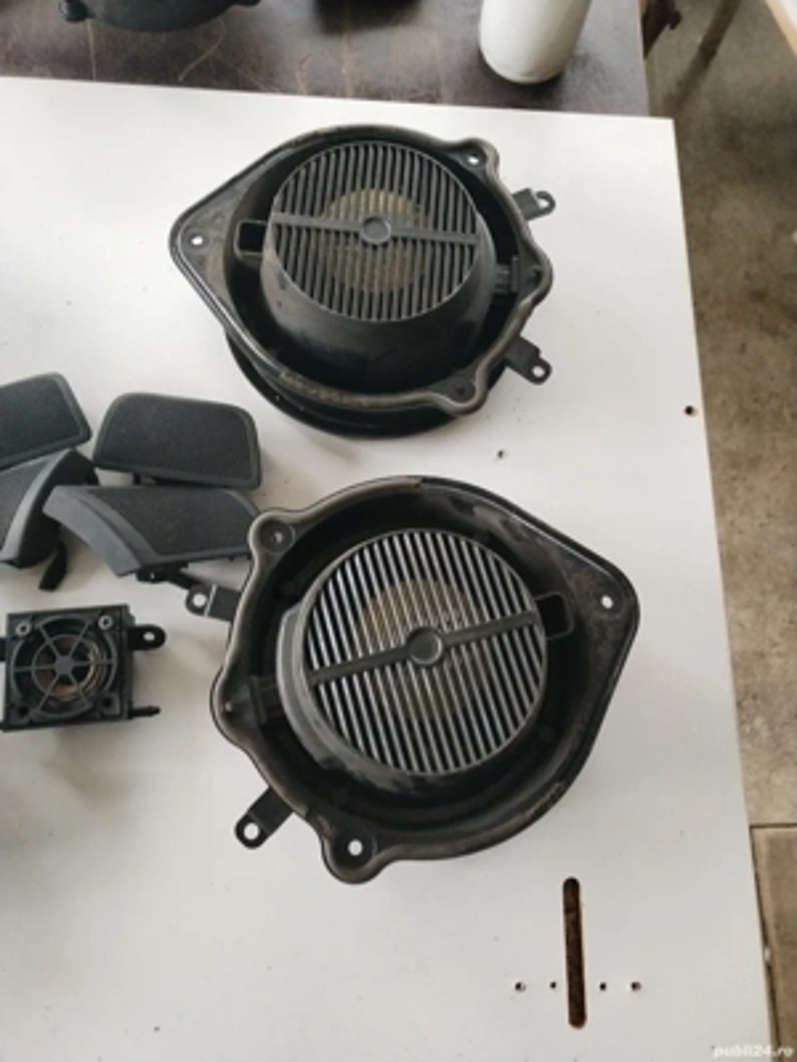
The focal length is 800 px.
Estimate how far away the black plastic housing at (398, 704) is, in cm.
43.6
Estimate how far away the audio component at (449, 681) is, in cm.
43.6
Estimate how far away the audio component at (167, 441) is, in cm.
48.3
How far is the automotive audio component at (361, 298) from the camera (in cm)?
50.0
